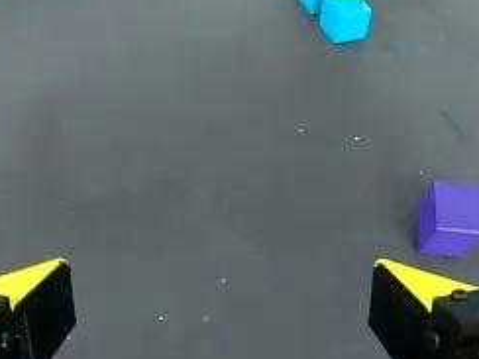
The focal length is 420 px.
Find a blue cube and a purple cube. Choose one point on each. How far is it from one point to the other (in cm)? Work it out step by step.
Blue cube: at (344, 16), depth ≈ 31.4 cm
Purple cube: at (452, 222), depth ≈ 18.3 cm
Offset across the image ≈ 13.5 cm
Depth offset = 31.4 − 18.3 = 13.1 cm
Total distance = √(offset across the image² + depth offset²) = √(13.5² + 13.1²) = 18.8 cm
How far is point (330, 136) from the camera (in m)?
0.264
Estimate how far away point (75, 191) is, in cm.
24.3
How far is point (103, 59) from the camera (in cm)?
32.7
